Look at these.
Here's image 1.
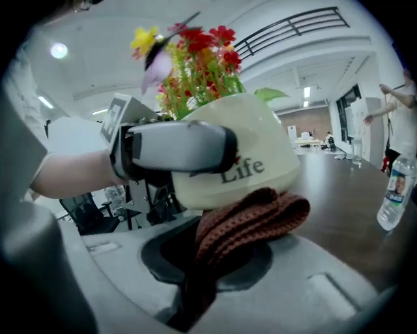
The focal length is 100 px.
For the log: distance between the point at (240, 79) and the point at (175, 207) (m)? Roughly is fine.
Just about 3.4 m.

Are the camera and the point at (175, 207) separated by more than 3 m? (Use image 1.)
No.

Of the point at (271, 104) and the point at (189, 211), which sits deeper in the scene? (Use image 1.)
The point at (271, 104), it's more distant.

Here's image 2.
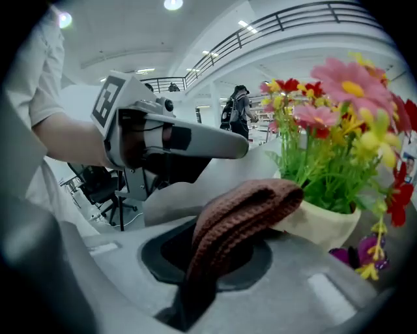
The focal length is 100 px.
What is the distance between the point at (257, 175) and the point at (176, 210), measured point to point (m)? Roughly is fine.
Roughly 0.2 m.

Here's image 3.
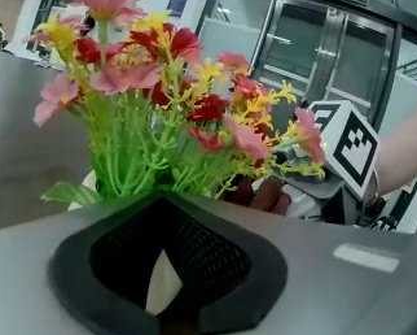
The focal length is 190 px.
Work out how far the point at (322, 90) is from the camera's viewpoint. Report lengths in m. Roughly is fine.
It's roughly 2.3 m from the lens.

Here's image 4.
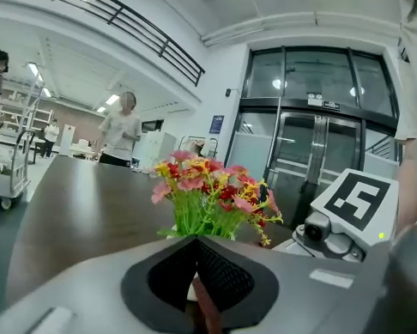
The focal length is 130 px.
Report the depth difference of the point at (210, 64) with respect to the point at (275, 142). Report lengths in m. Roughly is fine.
The gap is 0.9 m.

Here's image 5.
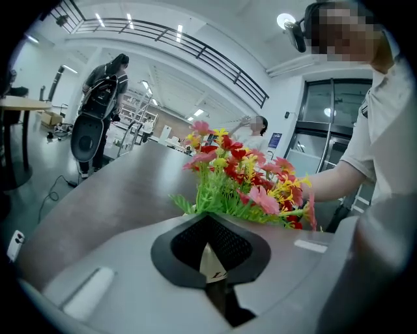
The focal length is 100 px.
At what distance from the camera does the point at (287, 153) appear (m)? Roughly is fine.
Roughly 2.3 m from the viewpoint.

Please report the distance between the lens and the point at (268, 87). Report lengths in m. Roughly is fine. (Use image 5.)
Estimated at 3.0 m.

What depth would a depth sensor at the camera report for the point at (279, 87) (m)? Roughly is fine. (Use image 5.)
I'd say 2.6 m.

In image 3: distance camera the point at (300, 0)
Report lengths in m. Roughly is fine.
2.0 m.

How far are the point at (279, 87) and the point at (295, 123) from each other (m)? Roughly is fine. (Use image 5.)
1.8 m

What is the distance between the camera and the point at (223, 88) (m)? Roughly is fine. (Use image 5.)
I'd estimate 2.3 m.

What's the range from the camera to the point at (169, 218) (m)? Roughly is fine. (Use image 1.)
It's 1.4 m away.

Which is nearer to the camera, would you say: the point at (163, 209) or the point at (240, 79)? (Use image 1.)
It's the point at (163, 209).

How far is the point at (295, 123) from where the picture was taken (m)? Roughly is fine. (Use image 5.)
I'd say 2.2 m.

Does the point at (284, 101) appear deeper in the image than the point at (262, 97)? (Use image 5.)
No.

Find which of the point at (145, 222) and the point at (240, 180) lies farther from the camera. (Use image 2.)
The point at (240, 180), by depth.

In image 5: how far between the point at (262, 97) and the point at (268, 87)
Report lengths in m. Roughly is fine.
Just about 0.7 m.

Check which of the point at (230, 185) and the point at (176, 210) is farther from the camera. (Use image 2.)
I think the point at (230, 185).

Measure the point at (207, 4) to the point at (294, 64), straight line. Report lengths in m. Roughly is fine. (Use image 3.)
My estimate is 1.6 m.

